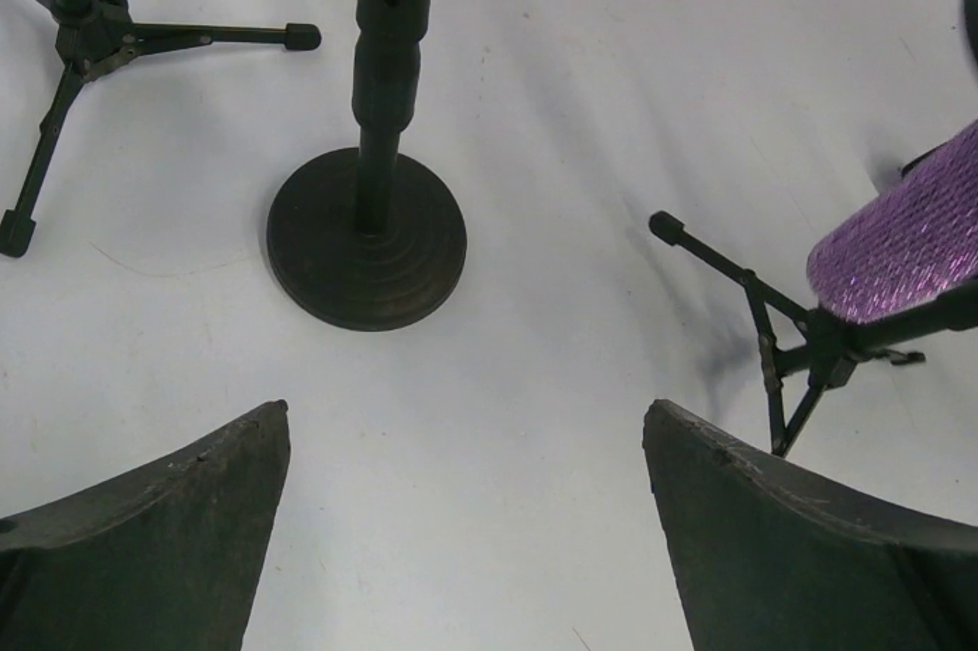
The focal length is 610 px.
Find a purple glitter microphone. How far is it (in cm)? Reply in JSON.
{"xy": [971, 211], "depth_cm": 17.8}
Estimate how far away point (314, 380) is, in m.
0.314
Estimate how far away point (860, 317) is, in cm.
22.4
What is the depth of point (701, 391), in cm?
35.9
